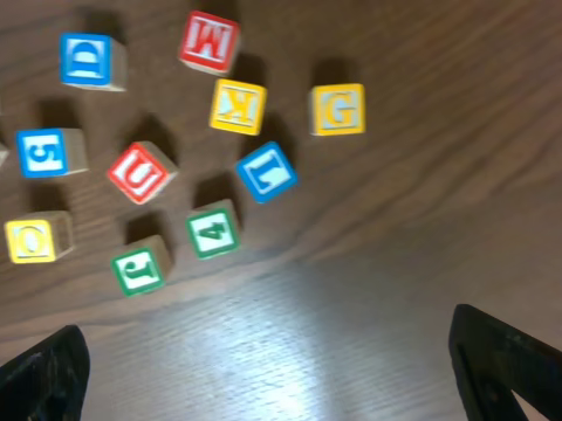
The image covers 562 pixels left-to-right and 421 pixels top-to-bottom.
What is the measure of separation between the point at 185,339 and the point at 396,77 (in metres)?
0.251

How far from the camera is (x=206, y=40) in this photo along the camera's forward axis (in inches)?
8.97

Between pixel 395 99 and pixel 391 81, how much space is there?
0.013 meters

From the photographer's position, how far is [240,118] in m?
0.238

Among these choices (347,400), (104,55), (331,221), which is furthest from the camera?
(347,400)

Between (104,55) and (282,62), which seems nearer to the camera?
(104,55)

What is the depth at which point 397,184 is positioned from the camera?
0.927ft

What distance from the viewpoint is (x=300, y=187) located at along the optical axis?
279 millimetres

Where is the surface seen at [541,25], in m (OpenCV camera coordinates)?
(0.176, -0.126, 0.267)

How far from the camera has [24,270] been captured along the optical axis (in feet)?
0.919

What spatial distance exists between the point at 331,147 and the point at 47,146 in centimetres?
19.1

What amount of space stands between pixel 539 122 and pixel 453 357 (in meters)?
0.249

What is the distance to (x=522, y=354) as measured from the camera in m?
0.072

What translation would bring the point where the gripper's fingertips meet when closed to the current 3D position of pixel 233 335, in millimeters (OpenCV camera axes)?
(-31, 64, 204)

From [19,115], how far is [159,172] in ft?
0.388

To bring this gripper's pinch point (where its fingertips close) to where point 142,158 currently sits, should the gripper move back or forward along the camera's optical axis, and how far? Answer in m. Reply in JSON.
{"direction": "forward", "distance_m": 0.144}

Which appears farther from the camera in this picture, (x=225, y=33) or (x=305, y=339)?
(x=305, y=339)

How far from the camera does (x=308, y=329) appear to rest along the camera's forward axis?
301mm

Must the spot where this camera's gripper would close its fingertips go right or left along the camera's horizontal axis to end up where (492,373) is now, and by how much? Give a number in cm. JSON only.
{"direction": "right", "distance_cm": 5.1}

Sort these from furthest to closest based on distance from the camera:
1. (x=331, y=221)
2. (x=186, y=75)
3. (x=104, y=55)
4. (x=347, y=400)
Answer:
(x=347, y=400) > (x=331, y=221) > (x=186, y=75) > (x=104, y=55)

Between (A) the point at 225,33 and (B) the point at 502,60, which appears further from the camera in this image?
(B) the point at 502,60

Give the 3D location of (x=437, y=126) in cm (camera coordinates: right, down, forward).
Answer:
(11.0, -5.9, 27.6)

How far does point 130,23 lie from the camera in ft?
0.825

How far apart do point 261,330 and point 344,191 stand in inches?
4.96

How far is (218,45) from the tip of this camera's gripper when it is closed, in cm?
19.3

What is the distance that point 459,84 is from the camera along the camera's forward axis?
271mm

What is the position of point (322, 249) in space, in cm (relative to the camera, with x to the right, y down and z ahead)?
(3.1, 2.9, 28.9)
